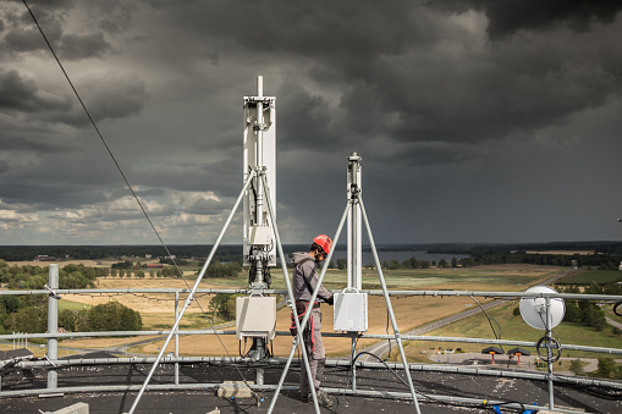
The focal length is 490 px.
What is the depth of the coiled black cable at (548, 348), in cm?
478.1
